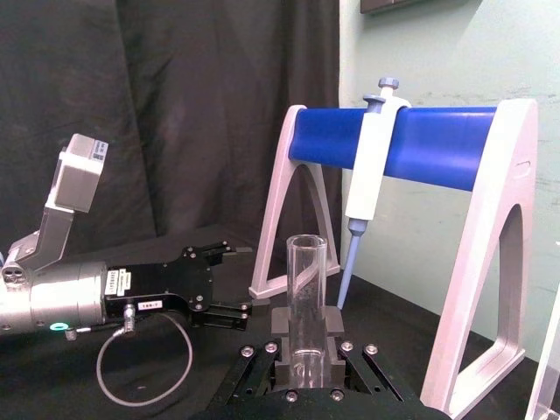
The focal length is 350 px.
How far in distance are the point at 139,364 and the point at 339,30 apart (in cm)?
80.3

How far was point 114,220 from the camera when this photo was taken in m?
0.69

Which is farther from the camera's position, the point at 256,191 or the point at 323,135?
the point at 256,191

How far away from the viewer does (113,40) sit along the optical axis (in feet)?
1.97

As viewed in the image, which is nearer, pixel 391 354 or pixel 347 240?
pixel 391 354

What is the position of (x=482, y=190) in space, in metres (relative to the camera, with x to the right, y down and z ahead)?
(0.155, -0.016, 0.261)

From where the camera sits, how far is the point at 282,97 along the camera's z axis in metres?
0.81

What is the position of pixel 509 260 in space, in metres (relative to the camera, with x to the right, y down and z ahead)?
(0.217, 0.047, 0.322)

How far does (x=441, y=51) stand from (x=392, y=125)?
17.95 inches

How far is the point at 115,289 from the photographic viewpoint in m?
0.31

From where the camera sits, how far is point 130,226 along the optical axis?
70.7 centimetres

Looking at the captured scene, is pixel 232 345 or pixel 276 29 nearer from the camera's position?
pixel 232 345

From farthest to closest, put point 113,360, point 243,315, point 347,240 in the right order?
point 347,240
point 113,360
point 243,315

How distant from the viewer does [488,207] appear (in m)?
0.26

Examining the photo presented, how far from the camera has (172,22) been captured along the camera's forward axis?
25.90 inches

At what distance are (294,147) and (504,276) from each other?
0.28 m

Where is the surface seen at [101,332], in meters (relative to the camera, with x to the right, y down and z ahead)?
(-0.227, 0.157, 0.438)

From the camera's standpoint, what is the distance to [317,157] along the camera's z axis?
16.95 inches

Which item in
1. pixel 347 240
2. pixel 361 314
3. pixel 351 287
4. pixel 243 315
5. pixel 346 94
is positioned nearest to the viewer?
pixel 243 315

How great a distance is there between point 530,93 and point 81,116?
76.8 centimetres

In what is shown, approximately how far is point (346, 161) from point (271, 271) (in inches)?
11.56

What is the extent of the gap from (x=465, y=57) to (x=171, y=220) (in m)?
0.67

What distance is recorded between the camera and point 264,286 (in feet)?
1.71
